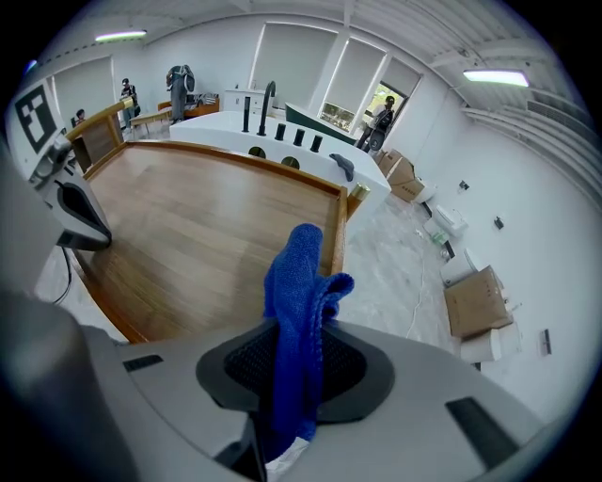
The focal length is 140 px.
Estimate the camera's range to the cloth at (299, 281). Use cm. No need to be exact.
10
